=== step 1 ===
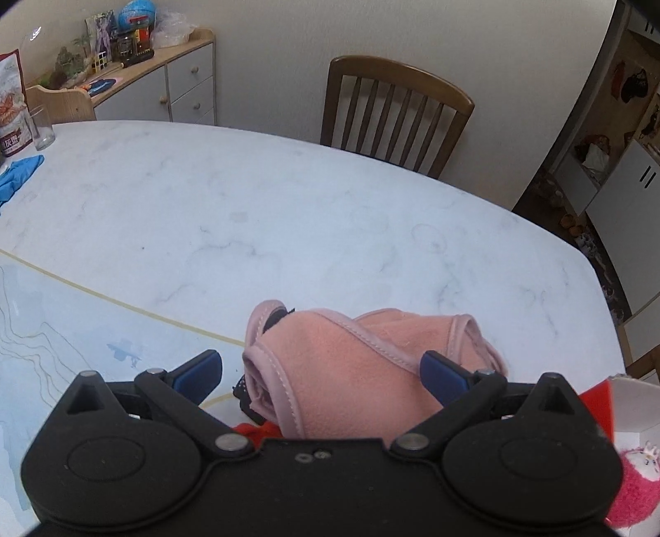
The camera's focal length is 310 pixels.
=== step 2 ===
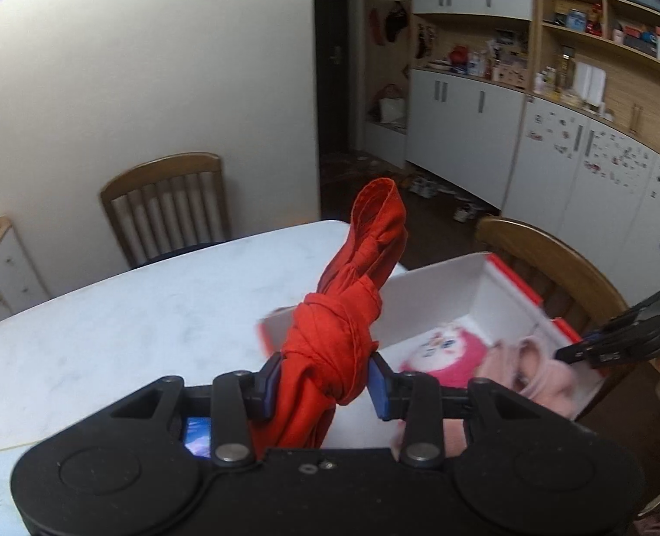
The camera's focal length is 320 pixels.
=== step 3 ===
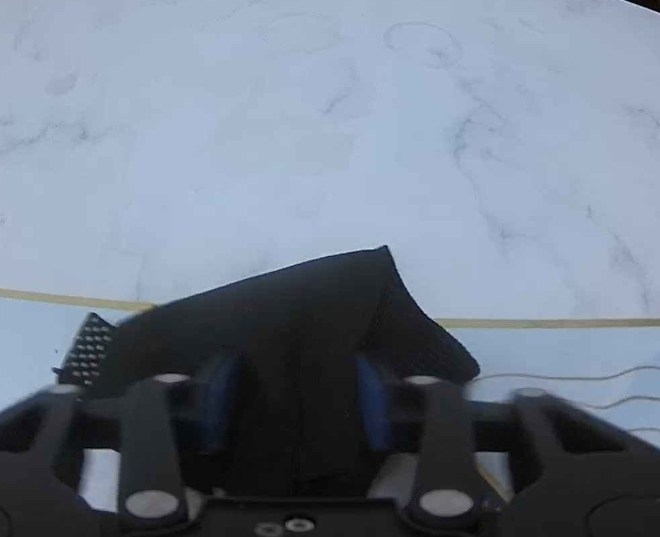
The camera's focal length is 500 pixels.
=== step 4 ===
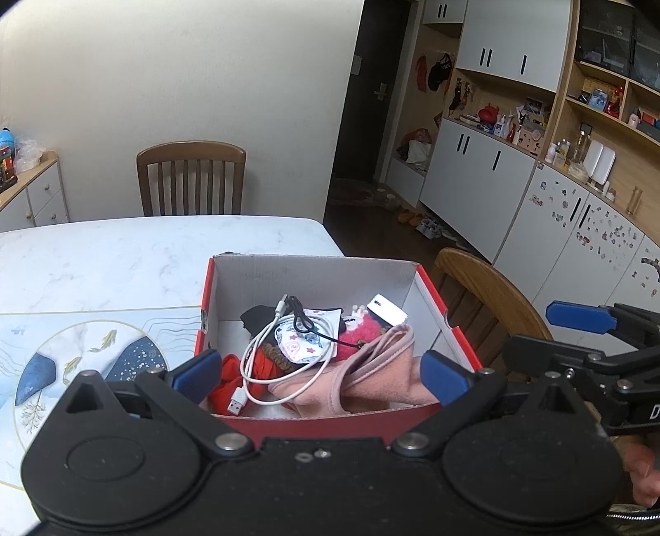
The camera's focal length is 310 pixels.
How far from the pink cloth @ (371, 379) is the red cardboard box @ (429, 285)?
Roughly 189 mm.

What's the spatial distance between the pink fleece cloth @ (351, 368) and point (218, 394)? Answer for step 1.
Somewhere around 122 mm.

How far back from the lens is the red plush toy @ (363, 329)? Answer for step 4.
The depth is 329 mm.

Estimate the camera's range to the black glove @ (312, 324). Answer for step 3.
Maybe 169 mm.

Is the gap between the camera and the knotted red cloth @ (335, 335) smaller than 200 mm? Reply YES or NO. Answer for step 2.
YES

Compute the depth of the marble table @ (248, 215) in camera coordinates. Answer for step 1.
Estimated at 317 mm.

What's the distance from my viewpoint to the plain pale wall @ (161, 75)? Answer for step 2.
Looks like 838 mm.

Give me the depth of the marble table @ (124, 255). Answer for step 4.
Roughly 480 mm from the viewpoint.

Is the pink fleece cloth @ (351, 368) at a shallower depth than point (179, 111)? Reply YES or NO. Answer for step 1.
YES

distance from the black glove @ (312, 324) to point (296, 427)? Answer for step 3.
About 36 mm, straight-line.

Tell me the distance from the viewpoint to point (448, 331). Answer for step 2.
It's 315 mm away.

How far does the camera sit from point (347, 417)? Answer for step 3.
About 157 mm.

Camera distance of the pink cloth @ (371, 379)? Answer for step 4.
I'd say 243 mm.

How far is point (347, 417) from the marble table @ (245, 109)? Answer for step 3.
158 mm or so.

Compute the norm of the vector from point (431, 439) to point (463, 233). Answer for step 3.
Estimated: 139 mm.

